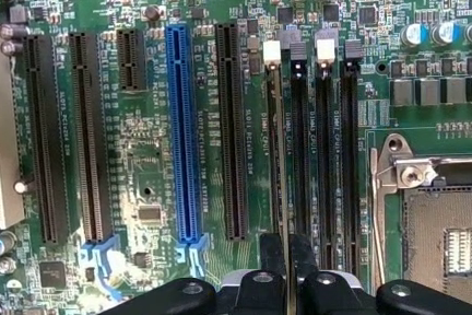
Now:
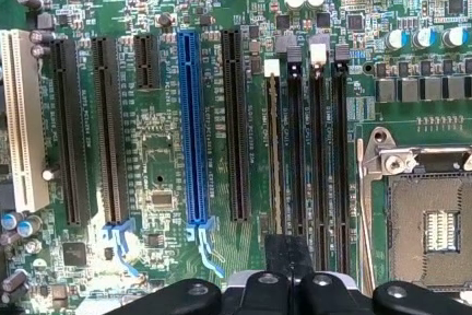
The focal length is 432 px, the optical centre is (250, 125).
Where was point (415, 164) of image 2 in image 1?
[435, 176]
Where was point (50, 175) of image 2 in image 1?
[24, 187]
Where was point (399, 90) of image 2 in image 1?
[417, 92]
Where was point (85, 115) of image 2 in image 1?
[64, 120]
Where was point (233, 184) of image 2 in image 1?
[228, 197]
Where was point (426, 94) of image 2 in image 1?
[448, 97]
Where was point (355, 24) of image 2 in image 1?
[367, 17]
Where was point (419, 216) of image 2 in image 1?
[438, 234]
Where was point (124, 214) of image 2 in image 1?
[106, 231]
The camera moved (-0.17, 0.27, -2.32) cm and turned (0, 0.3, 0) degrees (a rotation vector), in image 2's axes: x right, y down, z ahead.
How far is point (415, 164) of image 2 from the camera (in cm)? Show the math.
Match in image 1: (435, 176)
Lens distortion: small
With the camera's turn undone = (435, 176) rotated by (0, -0.3, 0) degrees = (432, 176)
Disparity in x = 432 - 415 = 17 px
Pixels from centre = 432 - 250 = 182 px
Depth = (focal length · move right - pixels from centre · move ahead) / disparity = (432 · (-0.17) - 182 · (-2.32)) / 17 = (-73.44 - (-422.24)) / 17 = 348.8 / 17 = 20.5 cm
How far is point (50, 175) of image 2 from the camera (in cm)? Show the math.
Match in image 1: (24, 187)
Lens distortion: small
With the camera's turn undone = (24, 187) rotated by (0, -0.3, 0) degrees = (21, 187)
Disparity in x = 21 - 50 = -29 px
Pixels from centre = 21 - 250 = -229 px
Depth = (focal length · move right - pixels from centre · move ahead) / disparity = (432 · (-0.17) - (-229) · (-2.32)) / (-29) = (-73.44 - 531.28) / (-29) = -604.72 / (-29) = 20.9 cm
